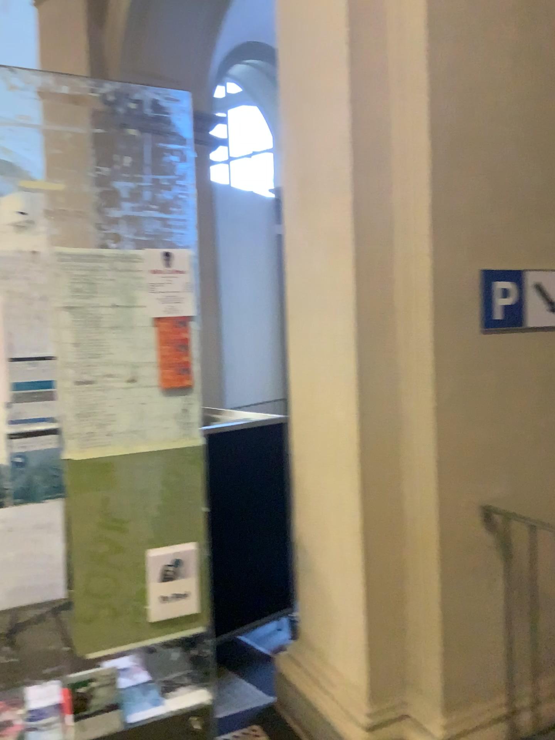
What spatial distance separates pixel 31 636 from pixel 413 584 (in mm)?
2224

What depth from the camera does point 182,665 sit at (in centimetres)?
222

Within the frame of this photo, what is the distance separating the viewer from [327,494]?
243 cm

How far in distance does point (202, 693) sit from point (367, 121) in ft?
6.76

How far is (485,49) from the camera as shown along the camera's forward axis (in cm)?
213

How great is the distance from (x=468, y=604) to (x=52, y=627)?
8.08 feet

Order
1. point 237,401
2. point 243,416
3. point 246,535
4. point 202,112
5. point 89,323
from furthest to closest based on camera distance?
1. point 202,112
2. point 237,401
3. point 243,416
4. point 246,535
5. point 89,323

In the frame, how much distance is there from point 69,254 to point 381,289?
104cm

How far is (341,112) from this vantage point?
7.25 ft

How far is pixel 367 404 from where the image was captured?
2172mm

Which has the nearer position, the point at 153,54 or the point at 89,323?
the point at 89,323

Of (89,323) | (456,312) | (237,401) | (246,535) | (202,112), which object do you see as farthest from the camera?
(202,112)

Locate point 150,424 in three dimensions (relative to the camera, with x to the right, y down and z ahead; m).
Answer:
(-0.40, 0.20, 1.94)

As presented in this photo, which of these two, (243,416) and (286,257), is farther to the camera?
(243,416)

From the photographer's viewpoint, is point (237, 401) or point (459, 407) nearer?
point (459, 407)

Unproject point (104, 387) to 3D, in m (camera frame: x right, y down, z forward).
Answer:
(-0.53, 0.08, 1.88)

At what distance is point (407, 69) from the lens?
211 centimetres

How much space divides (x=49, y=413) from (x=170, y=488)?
1.46 ft

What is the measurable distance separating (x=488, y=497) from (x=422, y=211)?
1.04m

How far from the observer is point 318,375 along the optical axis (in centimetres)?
243

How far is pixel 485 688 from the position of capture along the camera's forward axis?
2.19m

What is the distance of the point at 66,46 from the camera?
3.99m

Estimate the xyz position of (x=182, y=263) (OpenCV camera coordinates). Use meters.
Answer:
(-0.29, -0.31, 1.92)
